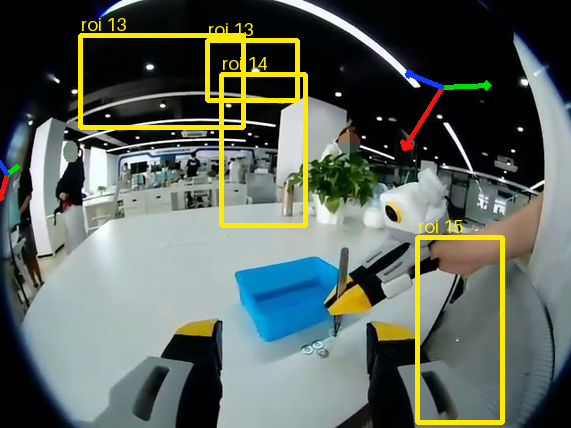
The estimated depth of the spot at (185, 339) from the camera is 7 centimeters.
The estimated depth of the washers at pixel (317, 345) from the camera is 22 centimeters.
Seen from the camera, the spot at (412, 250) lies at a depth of 19 centimeters.
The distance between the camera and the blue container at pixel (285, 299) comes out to 32 centimeters.
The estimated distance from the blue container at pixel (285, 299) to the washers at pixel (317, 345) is 11 centimeters.
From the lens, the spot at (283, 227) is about 74 centimeters away.
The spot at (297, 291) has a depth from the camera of 34 centimeters.
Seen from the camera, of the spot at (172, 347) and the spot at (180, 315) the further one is the spot at (180, 315).
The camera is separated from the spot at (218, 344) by 8 centimeters.
